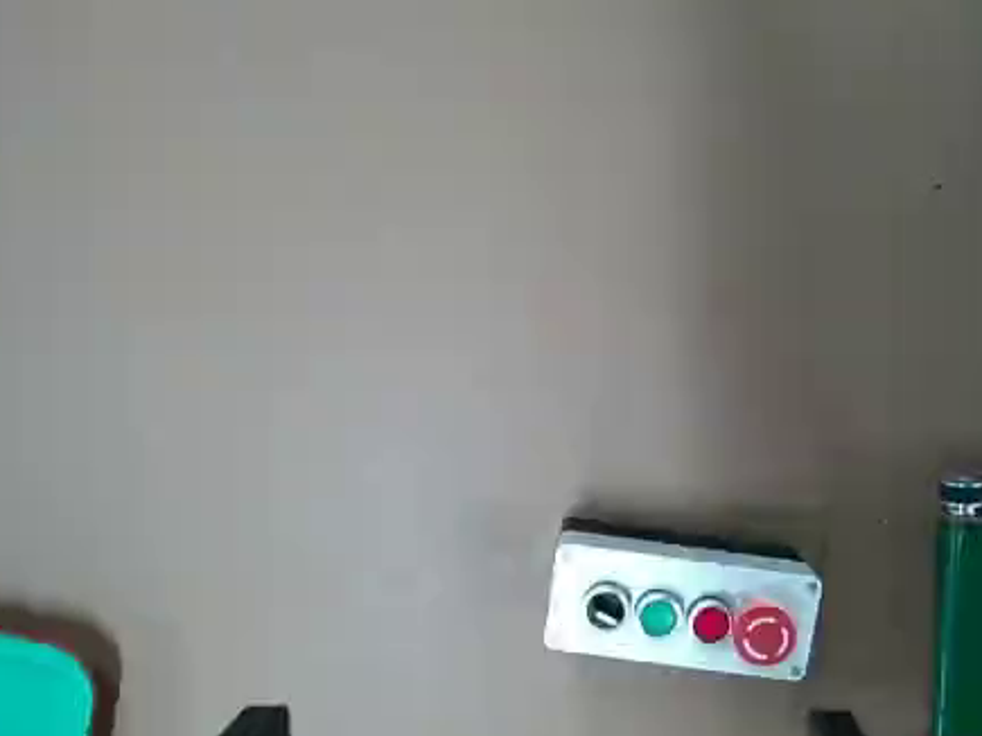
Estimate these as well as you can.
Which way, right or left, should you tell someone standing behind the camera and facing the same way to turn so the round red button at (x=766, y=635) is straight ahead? Right
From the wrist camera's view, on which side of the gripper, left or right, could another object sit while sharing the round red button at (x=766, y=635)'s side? Right
